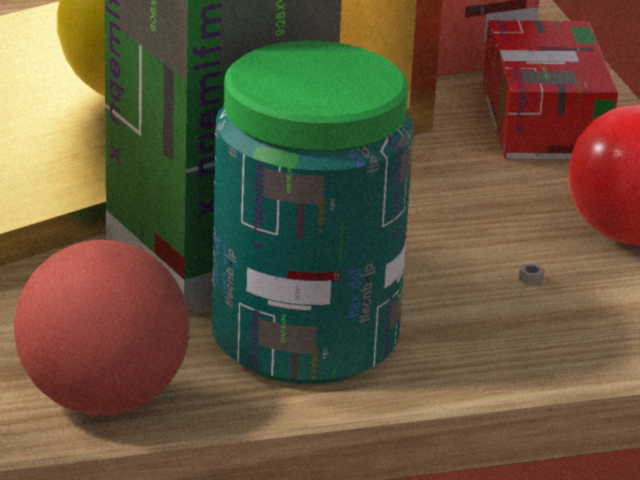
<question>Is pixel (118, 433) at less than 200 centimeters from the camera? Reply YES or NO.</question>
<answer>YES</answer>
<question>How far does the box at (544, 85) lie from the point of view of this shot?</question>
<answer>It's about 106.2 centimeters away.</answer>
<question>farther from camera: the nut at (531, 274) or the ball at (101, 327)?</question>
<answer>The farther one is the nut.</answer>
